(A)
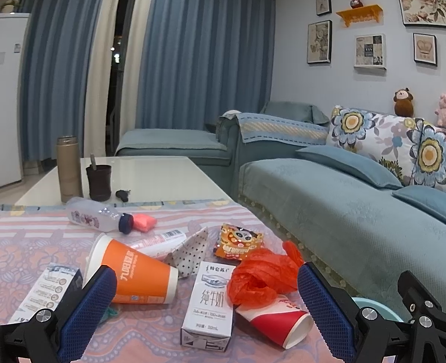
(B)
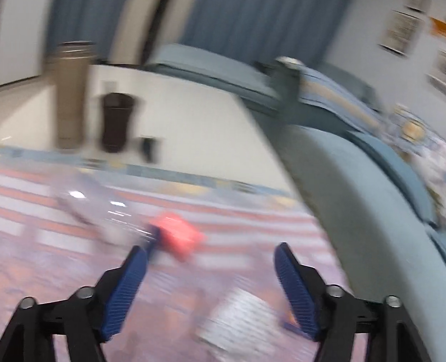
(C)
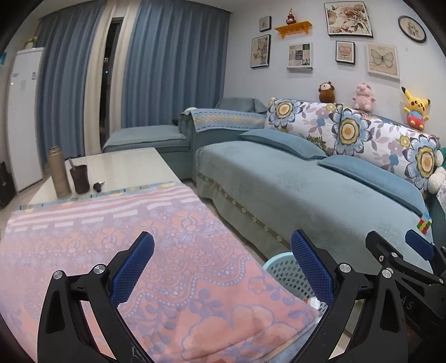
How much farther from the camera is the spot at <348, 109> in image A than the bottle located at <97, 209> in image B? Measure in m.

1.113 metres

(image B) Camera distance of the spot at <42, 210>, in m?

Roughly 0.208 metres

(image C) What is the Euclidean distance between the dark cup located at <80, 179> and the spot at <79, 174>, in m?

Roughly 0.017 metres

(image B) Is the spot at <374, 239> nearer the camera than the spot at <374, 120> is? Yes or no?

Yes

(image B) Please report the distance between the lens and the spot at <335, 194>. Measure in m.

Roughly 0.703 metres

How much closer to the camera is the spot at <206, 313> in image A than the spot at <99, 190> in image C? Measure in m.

0.271 metres

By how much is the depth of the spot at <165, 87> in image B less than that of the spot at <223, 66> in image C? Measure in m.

1.495 metres

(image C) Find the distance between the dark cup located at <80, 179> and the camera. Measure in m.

Roughly 0.451 metres

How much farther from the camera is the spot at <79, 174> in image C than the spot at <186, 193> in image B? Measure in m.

0.109 metres

